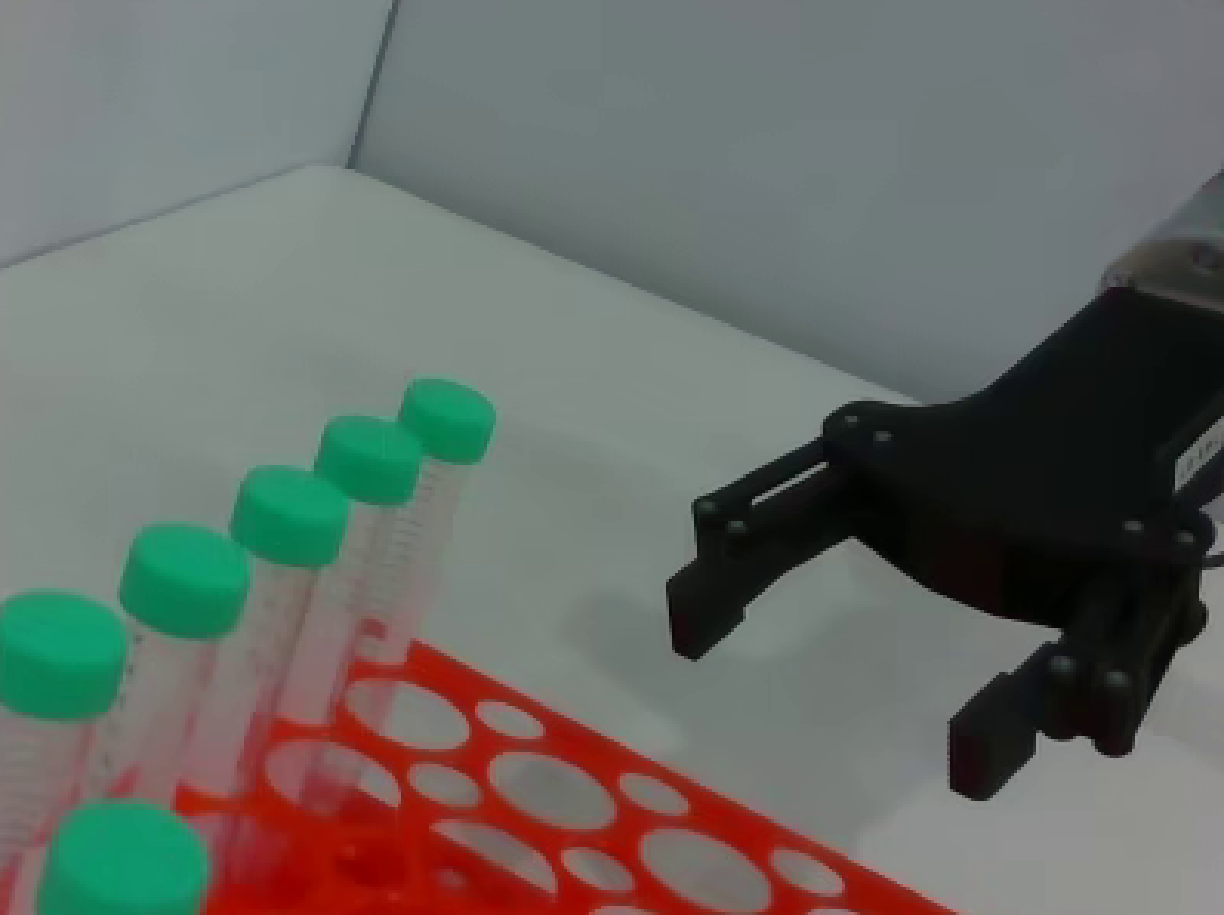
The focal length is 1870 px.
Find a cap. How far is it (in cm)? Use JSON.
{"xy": [127, 876], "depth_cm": 23.2}
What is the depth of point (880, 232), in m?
0.86
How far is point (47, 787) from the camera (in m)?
0.29
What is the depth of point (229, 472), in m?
0.60
